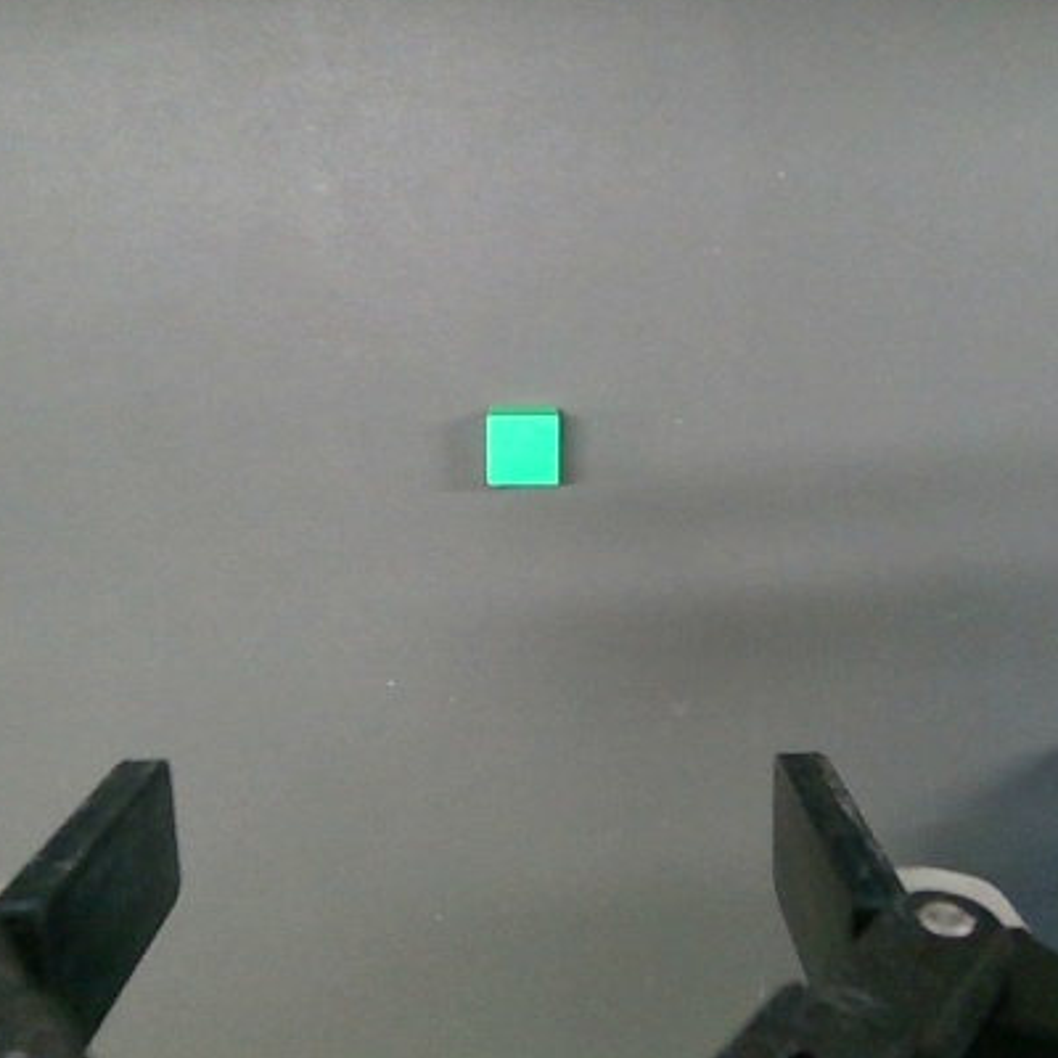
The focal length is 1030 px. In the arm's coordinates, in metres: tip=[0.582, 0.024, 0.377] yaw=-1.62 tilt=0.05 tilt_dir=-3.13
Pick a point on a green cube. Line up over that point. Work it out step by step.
Green cube: pixel (525, 432)
Spot straight below the gripper: (520, 466)
Error right in the image ~ 0.002 m
Error up in the image ~ 0.017 m
Image right, in the arm's axes = (cos(yaw), sin(yaw)) = (cos(-1.62), sin(-1.62)) = (-0.049, -0.999)
Image up, in the arm's axes = (-sin(yaw), cos(yaw)) = (0.999, -0.049)
Move = error right * image right + error up * image up = 0.002 * (-0.049, -0.999) + 0.017 * (0.999, -0.049) = (0.017, -0.003) m
Target = tip + move = (0.582, 0.024) + (0.017, -0.003) = (0.599, 0.021) m
Distance to move = sqrt(0.017**2 + (-0.003)**2) = 0.017 m
Lined up before moving (within 0.02 m)? 0.017 < 0.02, so yes
